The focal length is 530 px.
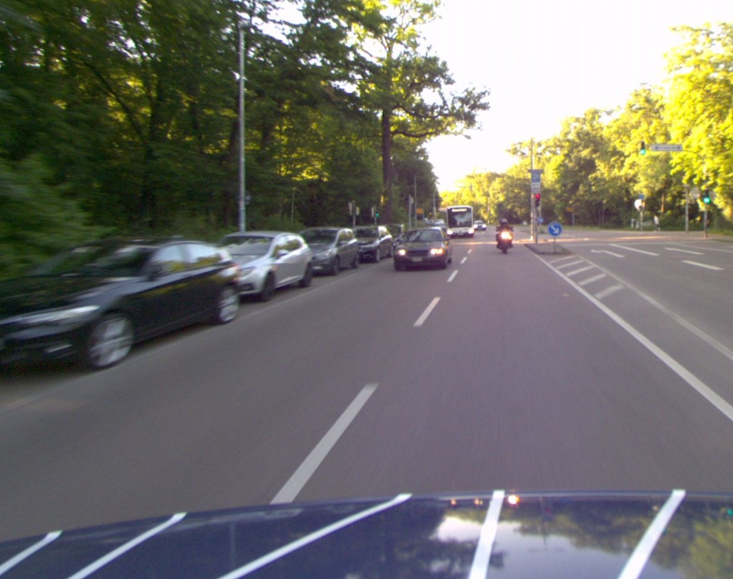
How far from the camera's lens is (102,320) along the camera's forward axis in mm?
6911

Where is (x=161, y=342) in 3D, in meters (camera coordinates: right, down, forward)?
(-2.63, 0.67, 8.38)

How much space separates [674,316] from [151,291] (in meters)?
7.49

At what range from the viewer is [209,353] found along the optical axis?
815 centimetres

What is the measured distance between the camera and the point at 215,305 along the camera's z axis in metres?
9.31

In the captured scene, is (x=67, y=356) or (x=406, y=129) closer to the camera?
(x=67, y=356)

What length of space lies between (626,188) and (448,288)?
54.6m

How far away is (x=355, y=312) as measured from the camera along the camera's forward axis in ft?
34.9

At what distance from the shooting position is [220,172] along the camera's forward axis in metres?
22.7

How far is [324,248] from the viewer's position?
1707cm

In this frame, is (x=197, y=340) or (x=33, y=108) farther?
(x=33, y=108)

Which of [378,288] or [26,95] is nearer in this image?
[378,288]

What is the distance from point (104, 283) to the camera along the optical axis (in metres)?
8.91

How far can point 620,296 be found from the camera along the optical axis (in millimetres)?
9792

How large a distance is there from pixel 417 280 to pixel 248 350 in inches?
318

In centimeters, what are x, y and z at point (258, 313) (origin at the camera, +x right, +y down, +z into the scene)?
(-192, 40, 1139)

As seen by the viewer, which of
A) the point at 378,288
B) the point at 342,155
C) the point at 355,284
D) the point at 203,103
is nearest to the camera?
the point at 378,288

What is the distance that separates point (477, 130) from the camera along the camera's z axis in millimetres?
37042

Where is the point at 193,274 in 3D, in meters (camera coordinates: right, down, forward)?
(-2.57, -0.31, 9.47)

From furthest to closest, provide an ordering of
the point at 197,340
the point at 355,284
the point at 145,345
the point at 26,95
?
the point at 26,95 → the point at 355,284 → the point at 197,340 → the point at 145,345

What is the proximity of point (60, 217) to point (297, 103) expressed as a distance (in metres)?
13.2

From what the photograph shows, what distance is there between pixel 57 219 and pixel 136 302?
710cm

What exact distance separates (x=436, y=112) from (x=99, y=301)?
29428 millimetres
